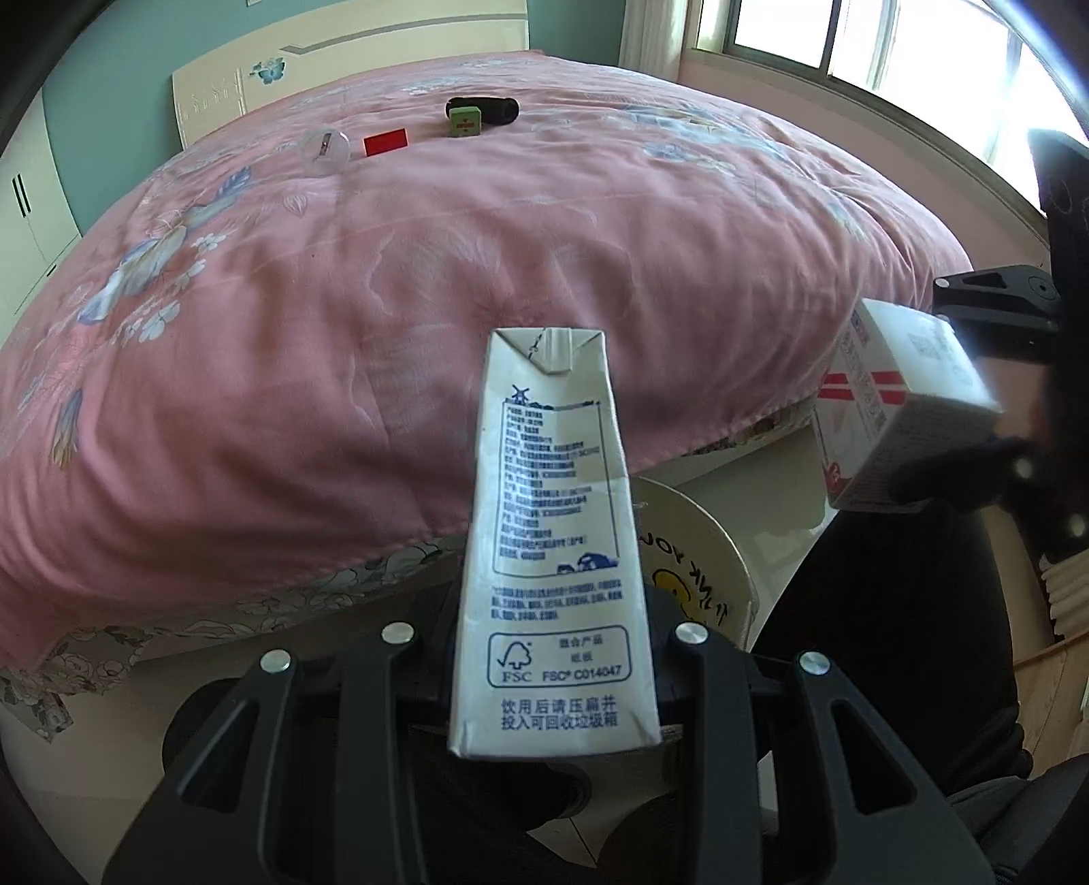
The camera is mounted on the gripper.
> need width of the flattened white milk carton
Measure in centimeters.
3.6 centimetres.
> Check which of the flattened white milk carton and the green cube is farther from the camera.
The green cube.
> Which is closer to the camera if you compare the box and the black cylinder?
The box.
